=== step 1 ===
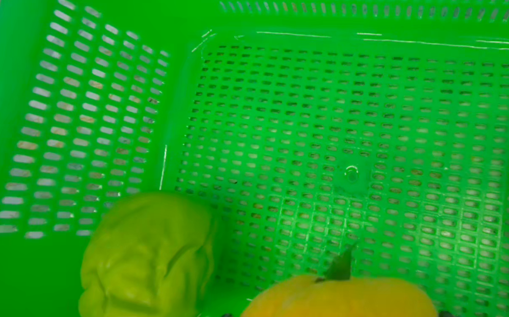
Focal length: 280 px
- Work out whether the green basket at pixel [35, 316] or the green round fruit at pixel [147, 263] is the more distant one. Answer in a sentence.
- Of the green basket at pixel [35, 316] and the green round fruit at pixel [147, 263], the more distant from the viewpoint is the green basket.
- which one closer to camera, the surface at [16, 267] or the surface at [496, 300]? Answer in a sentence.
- Between the surface at [16, 267] and the surface at [496, 300], the one more in the foreground is the surface at [496, 300].
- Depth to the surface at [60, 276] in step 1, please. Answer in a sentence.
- From the lens, the surface at [60, 276] in step 1 is about 0.211 metres away.
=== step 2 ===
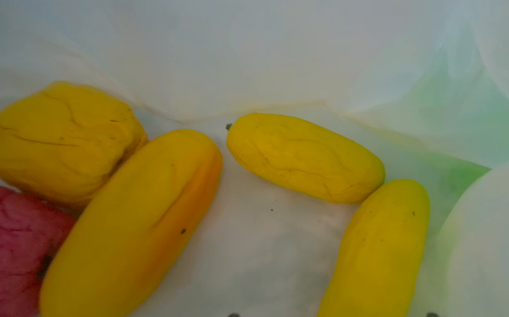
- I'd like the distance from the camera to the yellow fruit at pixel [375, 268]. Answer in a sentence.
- In camera coordinates, the yellow fruit at pixel [375, 268] has a depth of 0.160 metres.
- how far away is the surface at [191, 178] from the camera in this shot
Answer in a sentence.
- Relative to the camera, the surface at [191, 178] sits at a depth of 0.197 metres.
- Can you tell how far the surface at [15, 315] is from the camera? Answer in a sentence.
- The distance from the camera to the surface at [15, 315] is 0.172 metres.
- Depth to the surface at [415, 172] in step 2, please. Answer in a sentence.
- The surface at [415, 172] in step 2 lies at roughly 0.238 metres from the camera.
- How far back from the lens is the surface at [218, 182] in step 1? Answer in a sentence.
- Measured from the camera, the surface at [218, 182] in step 1 is 0.227 metres away.
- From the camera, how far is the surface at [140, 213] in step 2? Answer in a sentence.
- The distance from the camera to the surface at [140, 213] in step 2 comes out to 0.180 metres.
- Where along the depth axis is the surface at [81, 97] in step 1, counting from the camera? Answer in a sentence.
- The camera depth at the surface at [81, 97] in step 1 is 0.214 metres.
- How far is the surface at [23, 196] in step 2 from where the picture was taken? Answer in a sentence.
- The surface at [23, 196] in step 2 is at a depth of 0.192 metres.
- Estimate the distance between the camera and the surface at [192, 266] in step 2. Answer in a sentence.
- Seen from the camera, the surface at [192, 266] in step 2 lies at a depth of 0.208 metres.
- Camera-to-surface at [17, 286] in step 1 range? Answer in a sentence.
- The estimated depth of the surface at [17, 286] in step 1 from the camera is 0.197 metres.
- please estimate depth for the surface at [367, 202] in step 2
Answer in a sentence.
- The surface at [367, 202] in step 2 sits 0.186 metres from the camera.
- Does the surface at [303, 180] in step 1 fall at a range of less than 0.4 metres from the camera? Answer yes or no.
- Yes.
